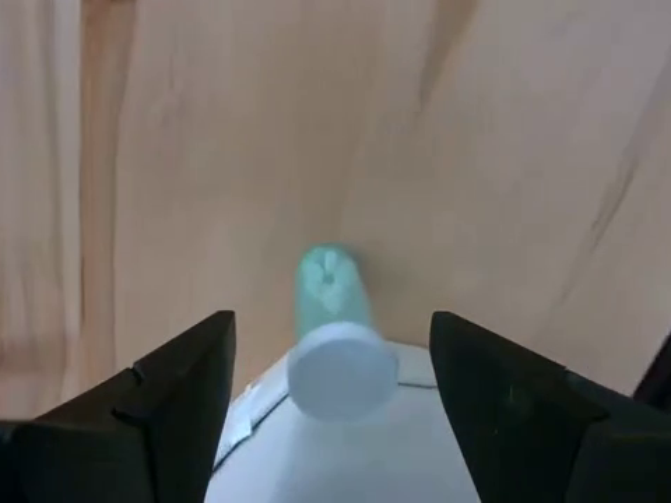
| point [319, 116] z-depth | 15.7 centimeters |
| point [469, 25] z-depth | 15.1 centimeters |
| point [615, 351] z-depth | 21.1 centimeters |
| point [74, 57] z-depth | 14.1 centimeters |
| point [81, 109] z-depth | 14.7 centimeters |
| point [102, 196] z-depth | 15.9 centimeters |
